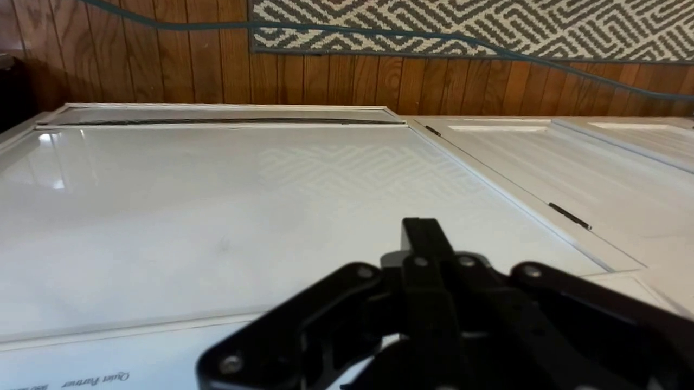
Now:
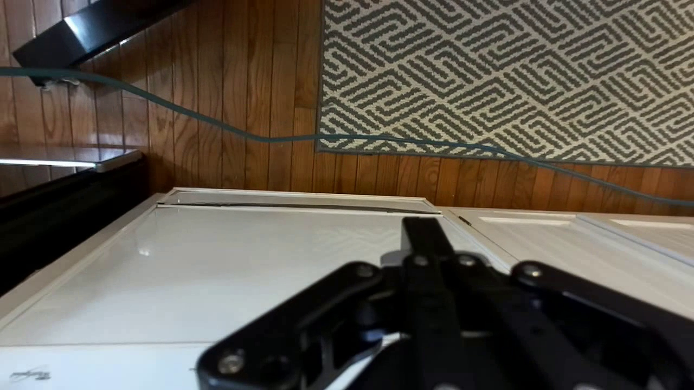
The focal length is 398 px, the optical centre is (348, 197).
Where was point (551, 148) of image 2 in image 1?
[527, 43]
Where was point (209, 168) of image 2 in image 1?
[115, 77]
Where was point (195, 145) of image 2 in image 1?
[90, 47]
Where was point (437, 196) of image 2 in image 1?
[399, 104]
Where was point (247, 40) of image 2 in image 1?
out of view
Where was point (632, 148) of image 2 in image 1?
[613, 42]
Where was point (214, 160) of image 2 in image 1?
[119, 67]
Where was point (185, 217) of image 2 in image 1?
[75, 140]
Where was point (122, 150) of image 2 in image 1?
out of view
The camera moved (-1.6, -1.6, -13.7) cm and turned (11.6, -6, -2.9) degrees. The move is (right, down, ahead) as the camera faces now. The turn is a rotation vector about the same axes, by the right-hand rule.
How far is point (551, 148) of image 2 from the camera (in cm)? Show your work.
Match in image 1: (527, 43)
Lens distortion: small
Without the rotation = (527, 43) rotated by (-11.6, 6, 2.9) degrees = (574, 134)
Disparity in x = 574 - 551 = 23 px
Pixels from centre = 574 - 348 = 226 px
Depth = (focal length · move right - pixels from centre · move ahead) / disparity = (398 · (-1.6) - 226 · (-13.7)) / 23 = (-636.8 - (-3096.2)) / 23 = 2459.4 / 23 = 106.9 cm
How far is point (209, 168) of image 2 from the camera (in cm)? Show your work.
Match in image 1: (115, 77)
Lens distortion: small
Without the rotation = (115, 77) rotated by (-11.6, 6, 2.9) degrees = (180, 155)
Disparity in x = 180 - 209 = -29 px
Pixels from centre = 180 - 348 = -168 px
Depth = (focal length · move right - pixels from centre · move ahead) / disparity = (398 · (-1.6) - (-168) · (-13.7)) / (-29) = (-636.8 - 2301.6) / (-29) = -2938.4 / (-29) = 101.3 cm
